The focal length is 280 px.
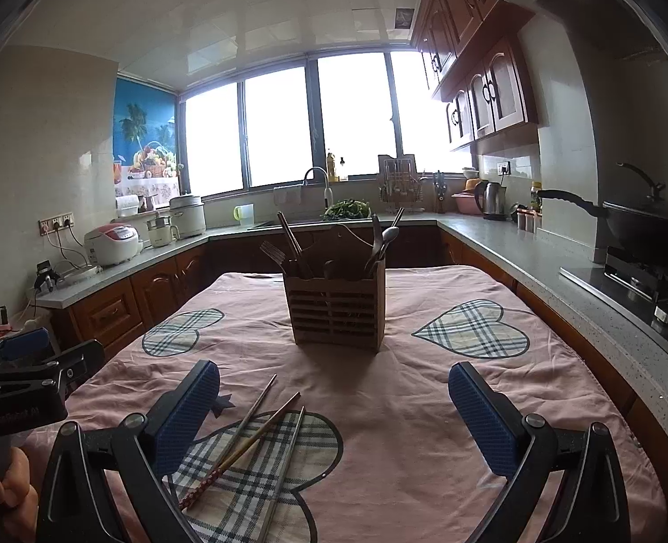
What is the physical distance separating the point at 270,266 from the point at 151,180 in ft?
4.624

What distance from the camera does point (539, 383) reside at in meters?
0.261

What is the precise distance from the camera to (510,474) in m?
0.051

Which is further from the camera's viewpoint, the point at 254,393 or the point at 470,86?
the point at 470,86

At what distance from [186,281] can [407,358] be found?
1.461 metres

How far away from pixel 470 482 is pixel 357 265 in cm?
34.3

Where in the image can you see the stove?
(622,290)

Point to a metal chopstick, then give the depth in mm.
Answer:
(243, 422), 272 mm

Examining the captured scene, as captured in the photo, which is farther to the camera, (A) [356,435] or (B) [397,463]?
(A) [356,435]

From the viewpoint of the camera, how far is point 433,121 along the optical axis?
196.5cm

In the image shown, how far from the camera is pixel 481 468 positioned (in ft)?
0.576

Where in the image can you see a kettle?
(492, 199)

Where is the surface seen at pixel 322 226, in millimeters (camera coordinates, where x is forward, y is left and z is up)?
(1560, 65, 259)

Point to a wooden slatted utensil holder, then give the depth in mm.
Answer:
(336, 311), 410 mm

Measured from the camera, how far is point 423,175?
5.817 feet

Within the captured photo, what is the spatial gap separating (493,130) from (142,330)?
196.1cm

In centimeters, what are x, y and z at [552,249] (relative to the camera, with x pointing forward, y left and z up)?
(68.9, -71.4, 7.9)

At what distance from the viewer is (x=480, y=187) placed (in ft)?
4.748

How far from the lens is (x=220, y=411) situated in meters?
0.290

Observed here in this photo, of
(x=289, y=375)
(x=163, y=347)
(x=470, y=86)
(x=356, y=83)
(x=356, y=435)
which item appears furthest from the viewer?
(x=356, y=83)

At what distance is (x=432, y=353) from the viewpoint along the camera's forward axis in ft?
1.246
